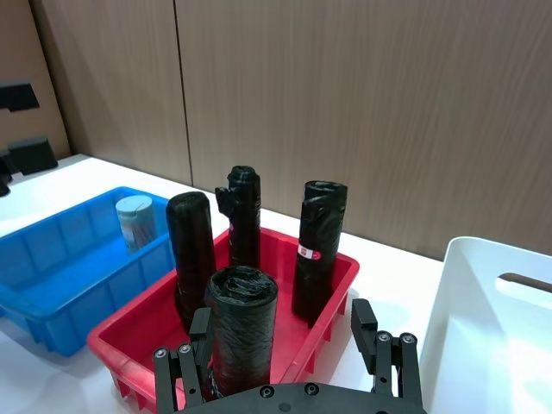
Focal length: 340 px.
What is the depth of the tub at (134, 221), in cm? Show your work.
Real size: about 4.6 cm
Edge pixels: (120, 226), (153, 218)
Size in the image = sqrt((153 - 120)^2 + (226 - 218)^2) = 34 px
Depth = focal length * real size / size in the image = 340 * 4.6 / 34 = 46.0 cm
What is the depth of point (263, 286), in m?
0.229
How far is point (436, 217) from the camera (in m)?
0.507
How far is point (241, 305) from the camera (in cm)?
21.0
